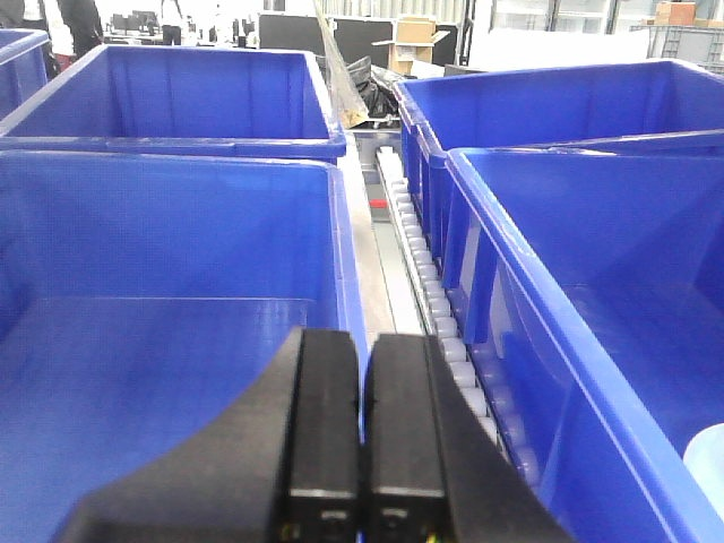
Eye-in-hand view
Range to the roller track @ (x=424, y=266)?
roughly 0.716 m
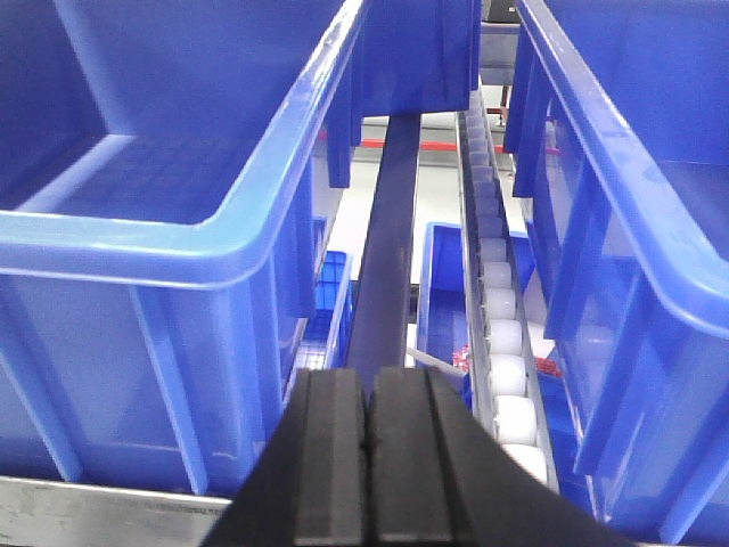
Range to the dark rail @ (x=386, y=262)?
roughly 0.424 m
